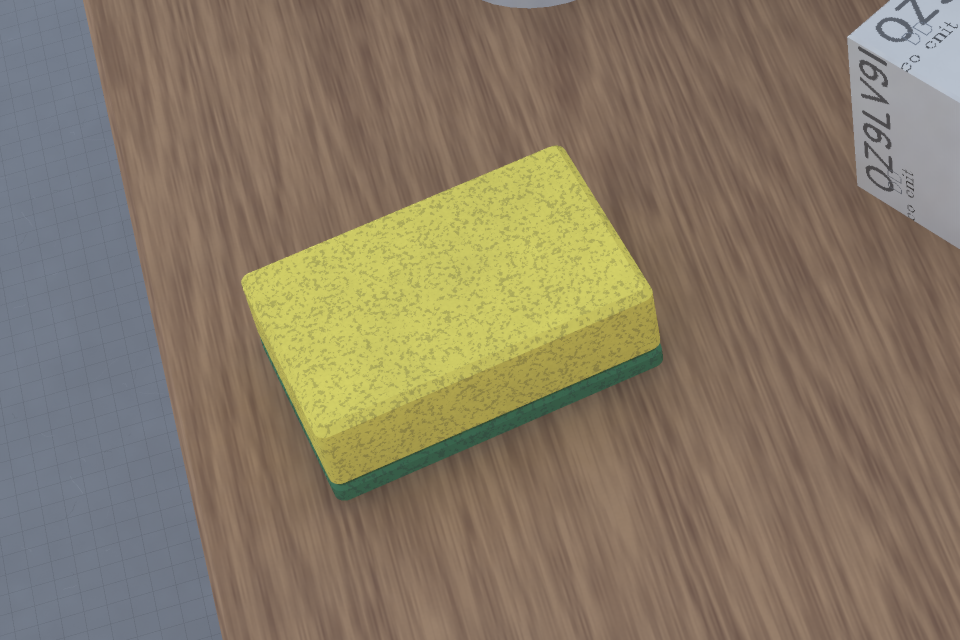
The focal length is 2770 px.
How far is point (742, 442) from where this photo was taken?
0.656 metres

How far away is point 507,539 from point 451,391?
3.7 centimetres

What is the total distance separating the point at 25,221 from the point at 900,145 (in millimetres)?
1026

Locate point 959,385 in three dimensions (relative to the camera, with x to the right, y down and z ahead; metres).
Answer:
(0.114, 0.016, 0.657)

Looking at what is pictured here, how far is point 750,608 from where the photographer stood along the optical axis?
627 mm

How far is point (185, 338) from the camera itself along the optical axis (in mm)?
702

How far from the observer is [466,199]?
679 mm

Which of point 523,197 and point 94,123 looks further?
point 94,123

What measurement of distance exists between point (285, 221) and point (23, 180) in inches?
37.60

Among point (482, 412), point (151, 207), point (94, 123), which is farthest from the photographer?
point (94, 123)

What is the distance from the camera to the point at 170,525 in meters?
1.474

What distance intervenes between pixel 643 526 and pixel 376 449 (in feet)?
0.214

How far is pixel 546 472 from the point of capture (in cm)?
65.9

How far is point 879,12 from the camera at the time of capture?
660 millimetres

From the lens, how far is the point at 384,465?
25.90 inches

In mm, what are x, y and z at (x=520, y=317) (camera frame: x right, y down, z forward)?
(10, -1, 653)

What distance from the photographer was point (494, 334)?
65.1cm

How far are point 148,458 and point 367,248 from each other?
85.0 centimetres

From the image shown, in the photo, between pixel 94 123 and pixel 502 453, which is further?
pixel 94 123

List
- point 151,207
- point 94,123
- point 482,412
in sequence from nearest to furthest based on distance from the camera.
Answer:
1. point 482,412
2. point 151,207
3. point 94,123

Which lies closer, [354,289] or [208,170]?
[354,289]

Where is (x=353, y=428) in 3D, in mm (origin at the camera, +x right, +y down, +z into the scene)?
(-29, 25, 643)

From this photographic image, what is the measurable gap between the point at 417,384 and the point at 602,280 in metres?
0.051
